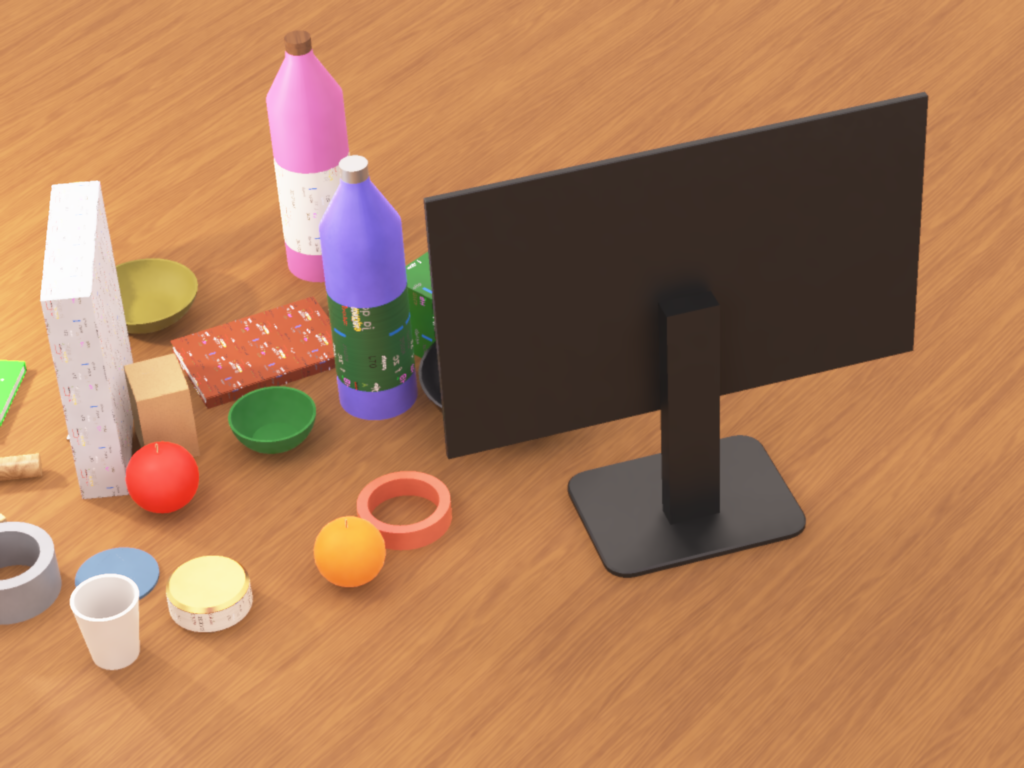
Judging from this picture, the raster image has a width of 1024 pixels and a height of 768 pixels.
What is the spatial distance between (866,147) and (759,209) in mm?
119

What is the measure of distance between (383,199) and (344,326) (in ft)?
0.498

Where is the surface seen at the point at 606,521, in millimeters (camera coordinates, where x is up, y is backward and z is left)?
(-143, -2613, -99)

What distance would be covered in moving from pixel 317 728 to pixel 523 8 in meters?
1.379

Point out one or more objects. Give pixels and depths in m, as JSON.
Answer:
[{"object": "box", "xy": [88, 337], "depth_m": 2.568}]

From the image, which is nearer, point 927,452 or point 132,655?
point 132,655

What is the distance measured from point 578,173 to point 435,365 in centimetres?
50.9

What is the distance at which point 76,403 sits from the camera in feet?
8.594

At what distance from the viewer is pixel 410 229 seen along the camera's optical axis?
306.9cm

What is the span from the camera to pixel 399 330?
2.723m

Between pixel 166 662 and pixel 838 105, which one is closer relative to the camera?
pixel 166 662

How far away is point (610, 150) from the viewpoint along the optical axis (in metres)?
3.184

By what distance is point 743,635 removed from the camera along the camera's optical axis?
2484 mm

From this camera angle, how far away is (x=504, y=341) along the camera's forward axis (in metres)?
2.429

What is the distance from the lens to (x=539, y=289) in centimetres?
240.4

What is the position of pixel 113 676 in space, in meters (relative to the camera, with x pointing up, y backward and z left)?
(-0.290, -2.485, 0.395)

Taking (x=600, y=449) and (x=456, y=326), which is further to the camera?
(x=600, y=449)

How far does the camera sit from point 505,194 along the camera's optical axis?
7.633 ft
